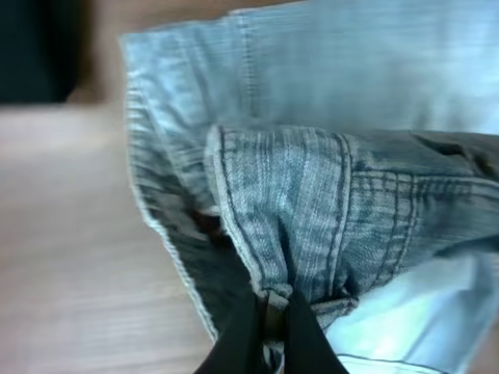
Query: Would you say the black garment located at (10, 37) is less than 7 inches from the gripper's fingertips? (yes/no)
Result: No.
